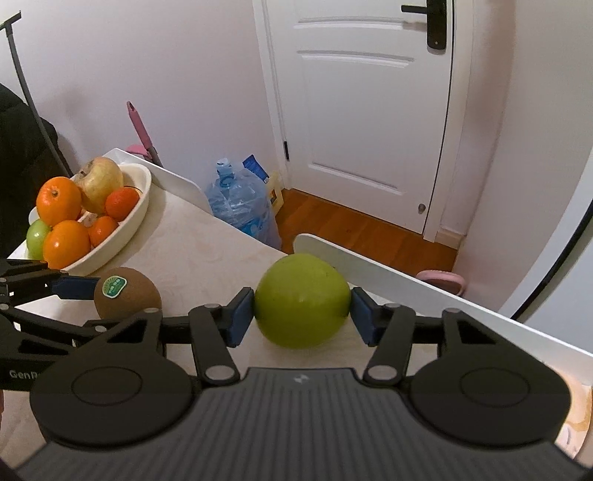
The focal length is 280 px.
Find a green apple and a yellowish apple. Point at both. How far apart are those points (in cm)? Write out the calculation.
Green apple: at (301, 296), depth ~ 12.0 cm
Yellowish apple: at (99, 177), depth ~ 25.8 cm
Gap in the image plane ~ 25.0 cm
Depth gap = 25.8 - 12.0 = 13.8 cm
Straight-line distance = sqrt(gap in the image plane**2 + depth gap**2) = sqrt(25.0**2 + 13.8**2) = 28.6 cm
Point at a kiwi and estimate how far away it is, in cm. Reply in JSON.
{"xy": [124, 291], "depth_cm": 15.0}
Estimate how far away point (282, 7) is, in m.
0.88
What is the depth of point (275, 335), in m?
0.12
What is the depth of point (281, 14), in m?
0.90
